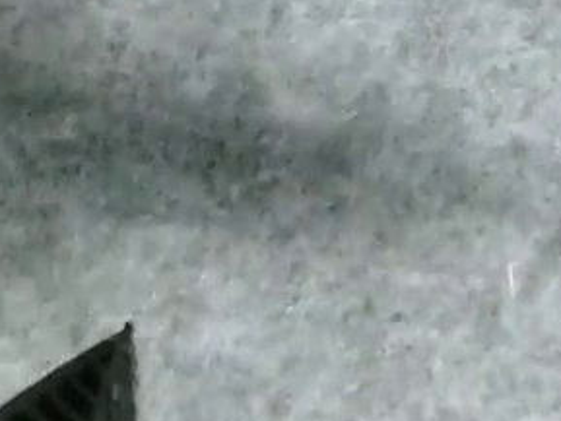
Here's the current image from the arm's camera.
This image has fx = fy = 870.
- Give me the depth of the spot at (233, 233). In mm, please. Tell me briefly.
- I'd say 145 millimeters.
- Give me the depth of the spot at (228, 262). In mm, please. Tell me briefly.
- I'd say 146 millimeters.
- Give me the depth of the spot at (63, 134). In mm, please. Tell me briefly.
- I'd say 138 millimeters.
